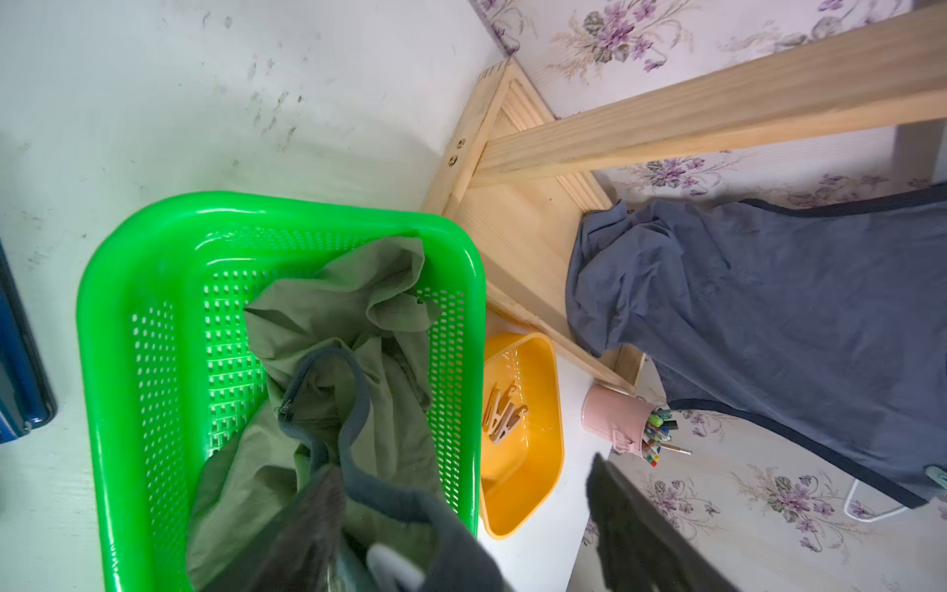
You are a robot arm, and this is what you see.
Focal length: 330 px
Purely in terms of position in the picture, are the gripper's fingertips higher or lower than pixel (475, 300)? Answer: Lower
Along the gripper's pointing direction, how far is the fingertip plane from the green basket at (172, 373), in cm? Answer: 12.6 centimetres
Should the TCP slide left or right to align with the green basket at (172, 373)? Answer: Left
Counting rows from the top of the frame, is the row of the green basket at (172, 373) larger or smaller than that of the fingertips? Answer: Smaller
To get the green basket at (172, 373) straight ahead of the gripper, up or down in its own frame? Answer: Down
